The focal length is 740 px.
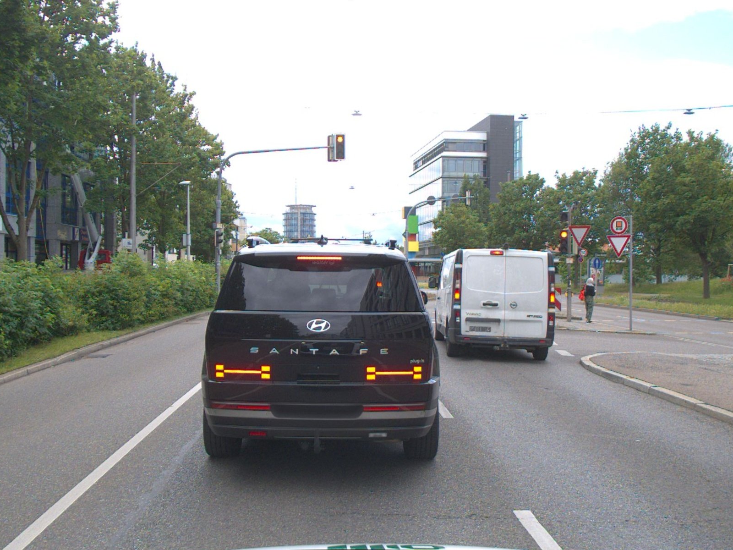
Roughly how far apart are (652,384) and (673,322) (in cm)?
2057

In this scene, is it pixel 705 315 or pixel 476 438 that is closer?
pixel 476 438

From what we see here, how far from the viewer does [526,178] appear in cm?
6808

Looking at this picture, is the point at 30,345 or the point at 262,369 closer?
the point at 262,369

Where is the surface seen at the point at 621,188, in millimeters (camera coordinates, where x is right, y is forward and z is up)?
(23002, 67211, 7442)

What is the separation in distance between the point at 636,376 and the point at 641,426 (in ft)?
10.8

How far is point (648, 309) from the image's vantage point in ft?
115

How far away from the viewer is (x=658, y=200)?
45645mm

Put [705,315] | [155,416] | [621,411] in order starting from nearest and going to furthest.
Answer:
1. [155,416]
2. [621,411]
3. [705,315]

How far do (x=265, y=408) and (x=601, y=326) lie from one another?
22514 millimetres

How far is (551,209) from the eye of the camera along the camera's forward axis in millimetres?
61542

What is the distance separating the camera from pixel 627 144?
65.6 m

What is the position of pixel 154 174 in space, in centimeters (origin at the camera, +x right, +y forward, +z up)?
(-1221, 4219, 552)

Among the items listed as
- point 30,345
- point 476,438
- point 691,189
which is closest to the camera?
point 476,438

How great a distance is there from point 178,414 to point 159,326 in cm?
1249

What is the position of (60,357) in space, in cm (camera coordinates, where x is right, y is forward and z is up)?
(-551, 1319, -142)

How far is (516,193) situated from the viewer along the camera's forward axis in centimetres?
6965

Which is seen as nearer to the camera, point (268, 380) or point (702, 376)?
point (268, 380)

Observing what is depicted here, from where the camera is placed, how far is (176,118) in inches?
1874

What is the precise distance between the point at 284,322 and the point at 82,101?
23786 mm

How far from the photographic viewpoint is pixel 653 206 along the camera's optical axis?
45.6 m

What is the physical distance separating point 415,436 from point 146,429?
3219 mm

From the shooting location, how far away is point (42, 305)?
543 inches
